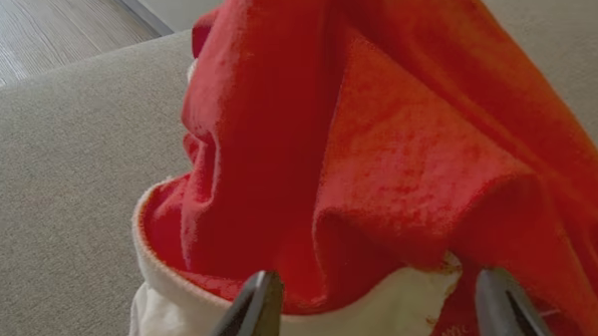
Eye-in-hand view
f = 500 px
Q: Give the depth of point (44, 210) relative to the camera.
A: It's roughly 245 mm from the lens.
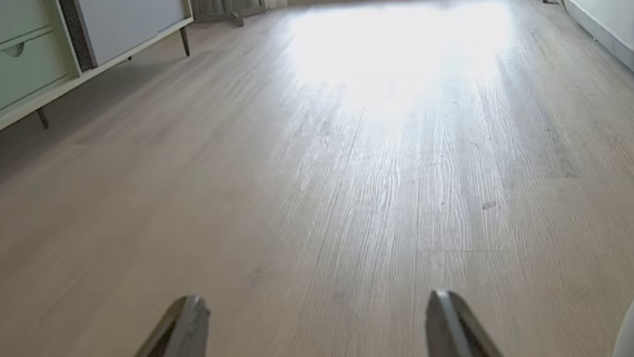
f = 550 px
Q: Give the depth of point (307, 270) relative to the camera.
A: It's roughly 1003 mm from the lens.
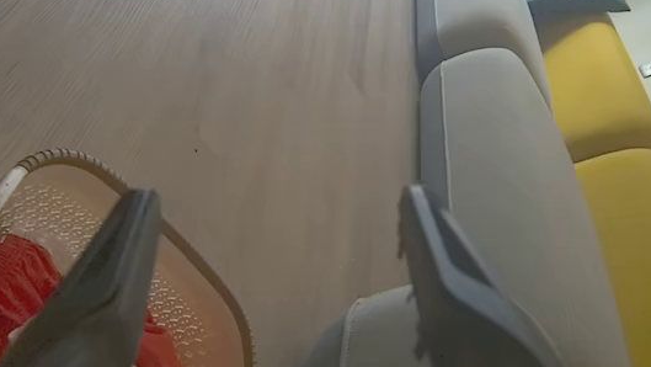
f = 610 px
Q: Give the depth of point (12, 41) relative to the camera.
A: It's roughly 628 mm from the lens.
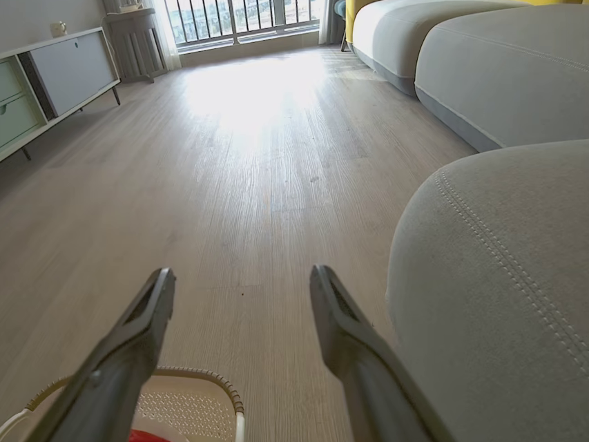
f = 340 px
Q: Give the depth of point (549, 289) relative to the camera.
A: It's roughly 265 mm from the lens.
